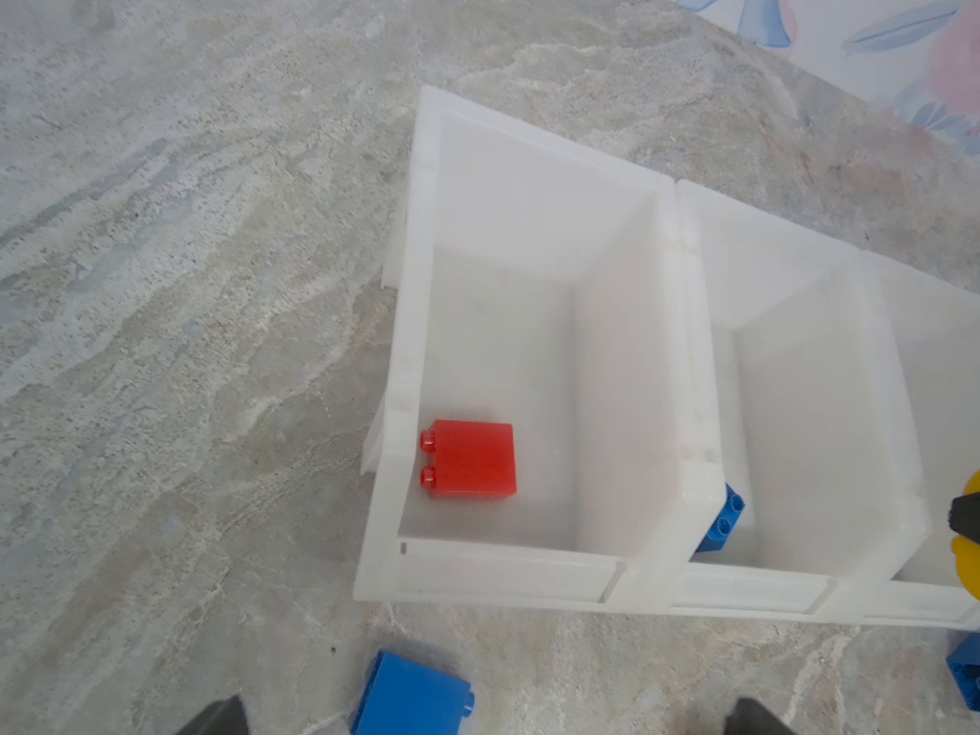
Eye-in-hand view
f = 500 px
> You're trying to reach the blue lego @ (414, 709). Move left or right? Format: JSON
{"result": "left"}
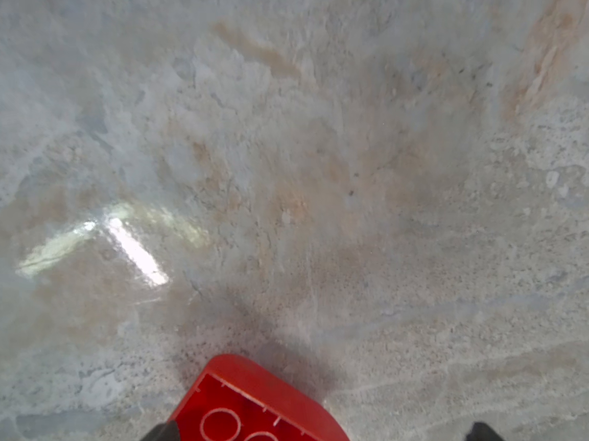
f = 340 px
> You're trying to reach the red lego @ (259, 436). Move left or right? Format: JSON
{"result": "left"}
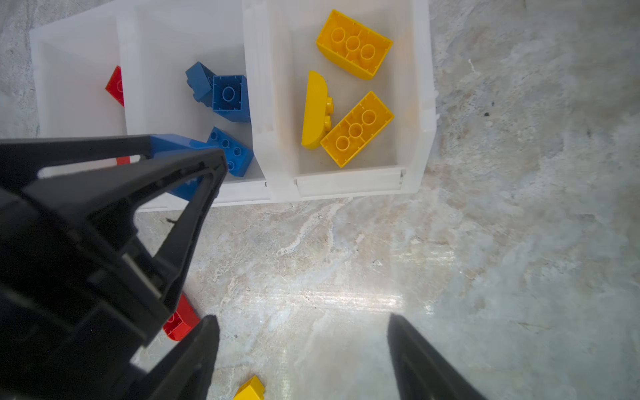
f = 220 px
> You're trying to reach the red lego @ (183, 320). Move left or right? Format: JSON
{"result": "left"}
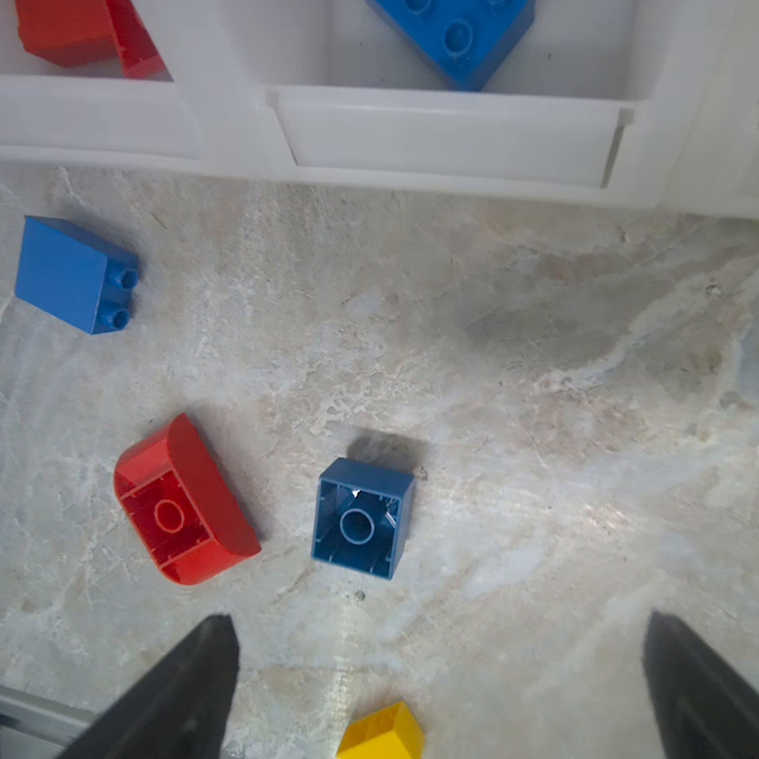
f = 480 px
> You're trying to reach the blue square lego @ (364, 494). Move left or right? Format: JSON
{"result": "left"}
